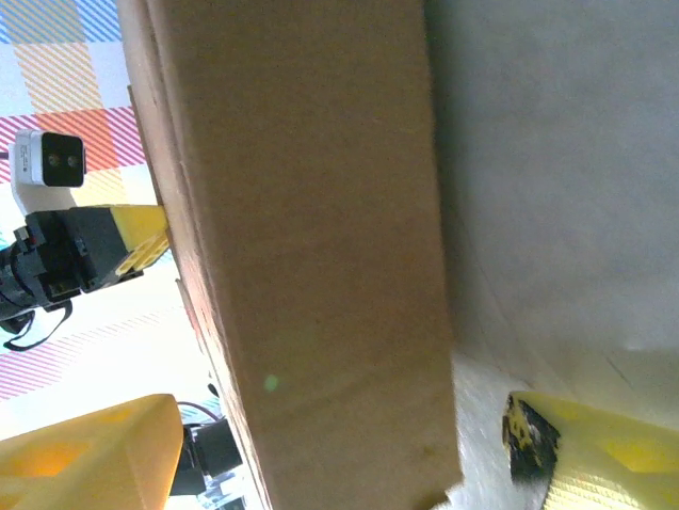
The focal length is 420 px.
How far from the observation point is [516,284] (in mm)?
97

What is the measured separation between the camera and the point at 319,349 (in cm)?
9.4

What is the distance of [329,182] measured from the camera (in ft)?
0.283

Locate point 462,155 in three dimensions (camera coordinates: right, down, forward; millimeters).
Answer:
(30, -24, 102)

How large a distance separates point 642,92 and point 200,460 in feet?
1.825

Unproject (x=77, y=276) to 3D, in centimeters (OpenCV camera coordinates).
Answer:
(-20.2, 1.7, 31.8)

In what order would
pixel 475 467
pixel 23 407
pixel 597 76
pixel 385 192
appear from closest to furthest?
1. pixel 597 76
2. pixel 385 192
3. pixel 475 467
4. pixel 23 407

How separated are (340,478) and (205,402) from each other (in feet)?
2.689

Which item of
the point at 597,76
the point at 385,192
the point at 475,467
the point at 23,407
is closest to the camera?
the point at 597,76

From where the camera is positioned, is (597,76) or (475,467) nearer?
(597,76)

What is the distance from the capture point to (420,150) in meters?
0.094

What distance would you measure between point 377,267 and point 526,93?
4.7cm

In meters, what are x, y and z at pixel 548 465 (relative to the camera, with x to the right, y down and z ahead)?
(0.038, 0.038, 0.075)

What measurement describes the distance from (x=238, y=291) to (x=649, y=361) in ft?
0.251

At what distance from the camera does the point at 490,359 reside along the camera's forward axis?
0.111m

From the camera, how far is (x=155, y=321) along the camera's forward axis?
2.488 ft

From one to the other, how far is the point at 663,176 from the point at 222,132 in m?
0.073

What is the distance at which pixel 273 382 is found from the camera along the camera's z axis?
91 millimetres

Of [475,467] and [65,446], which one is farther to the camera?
[475,467]

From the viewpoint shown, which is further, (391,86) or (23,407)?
(23,407)

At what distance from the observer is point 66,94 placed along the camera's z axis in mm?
585

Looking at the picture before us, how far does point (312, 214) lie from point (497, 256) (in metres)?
0.046

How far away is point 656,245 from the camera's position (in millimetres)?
69
